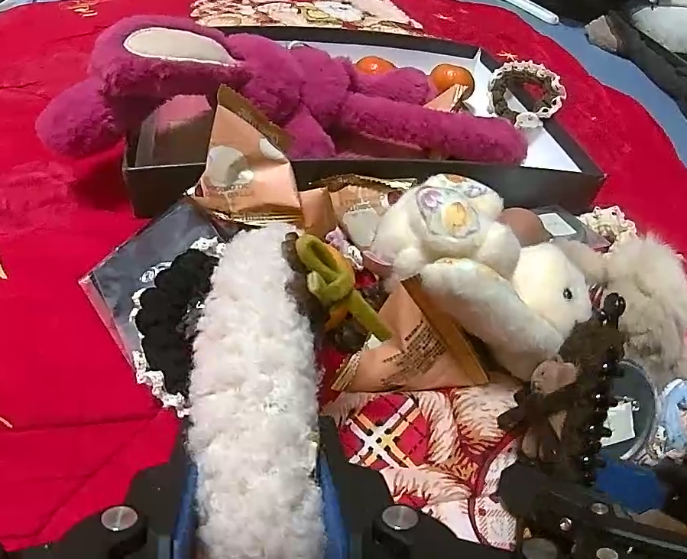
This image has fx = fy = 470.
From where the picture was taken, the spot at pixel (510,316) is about 16 cm away.
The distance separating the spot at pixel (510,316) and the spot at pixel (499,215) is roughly 6 cm.
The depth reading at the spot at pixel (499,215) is 21 cm.
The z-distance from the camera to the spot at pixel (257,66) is 25 cm.
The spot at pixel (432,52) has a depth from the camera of 42 cm.
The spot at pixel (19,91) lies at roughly 33 cm from the camera.
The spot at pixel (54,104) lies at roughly 21 cm from the camera.
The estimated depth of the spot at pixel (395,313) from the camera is 19 cm.
